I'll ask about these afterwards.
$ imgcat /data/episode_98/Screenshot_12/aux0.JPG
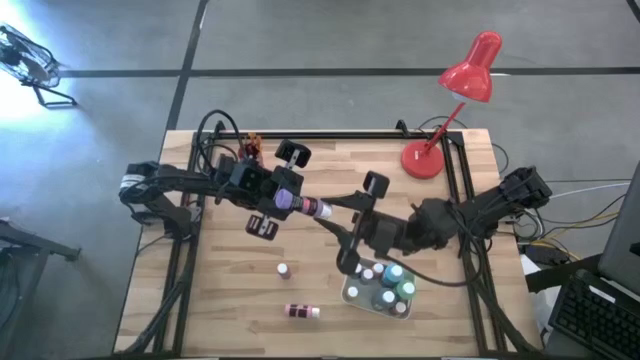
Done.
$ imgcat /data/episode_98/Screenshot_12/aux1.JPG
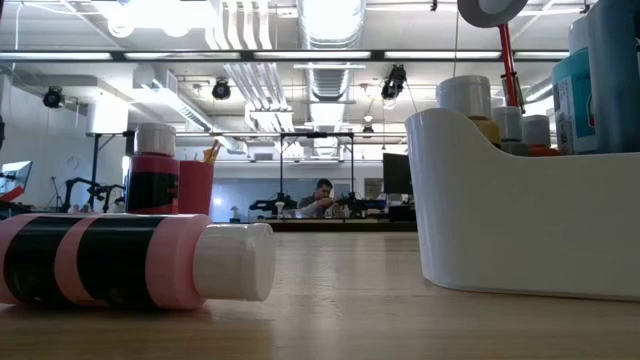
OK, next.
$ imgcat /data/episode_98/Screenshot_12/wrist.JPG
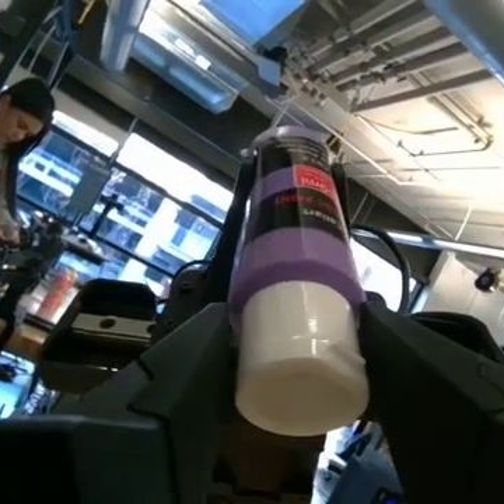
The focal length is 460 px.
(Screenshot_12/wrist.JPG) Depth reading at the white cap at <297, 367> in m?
about 0.087 metres
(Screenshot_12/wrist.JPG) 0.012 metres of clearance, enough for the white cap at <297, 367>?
no
